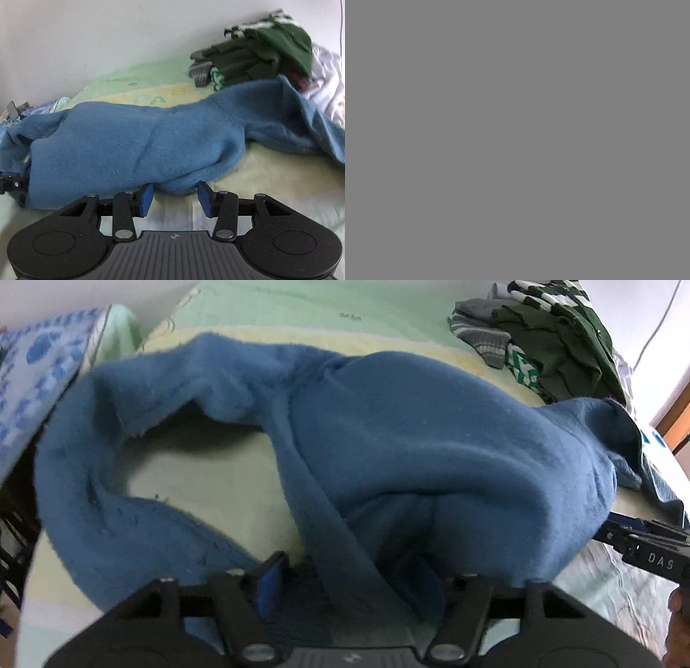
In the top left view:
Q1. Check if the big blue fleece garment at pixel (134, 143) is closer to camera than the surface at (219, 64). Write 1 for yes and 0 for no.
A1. 1

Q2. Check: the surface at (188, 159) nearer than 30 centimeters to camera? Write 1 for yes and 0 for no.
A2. 1

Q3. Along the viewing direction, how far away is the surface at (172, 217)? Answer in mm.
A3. Depth: 146 millimeters.

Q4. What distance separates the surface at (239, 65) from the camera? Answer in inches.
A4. About 11.2 inches.

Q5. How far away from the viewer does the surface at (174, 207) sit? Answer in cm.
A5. The depth is 15.3 centimeters.

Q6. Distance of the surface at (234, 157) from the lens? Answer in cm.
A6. 15.9 centimeters, roughly.

